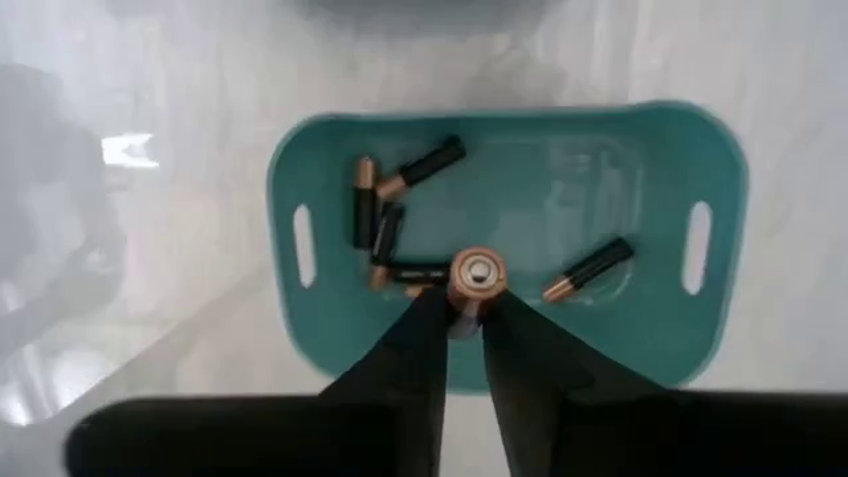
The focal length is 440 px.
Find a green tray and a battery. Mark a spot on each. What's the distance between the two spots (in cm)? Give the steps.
Green tray: at (573, 178), depth ≈ 19.4 cm
Battery: at (614, 253), depth ≈ 19.4 cm
Gap in the image plane ≈ 3.9 cm
Depth gap = 19.4 - 19.4 = 0.0 cm
Straight-line distance = sqrt(gap in the image plane^2 + depth gap^2) = sqrt(3.9^2 + 0.0^2) = 3.9 cm
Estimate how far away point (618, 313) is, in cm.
19.8
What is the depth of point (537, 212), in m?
0.20
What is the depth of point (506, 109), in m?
0.18
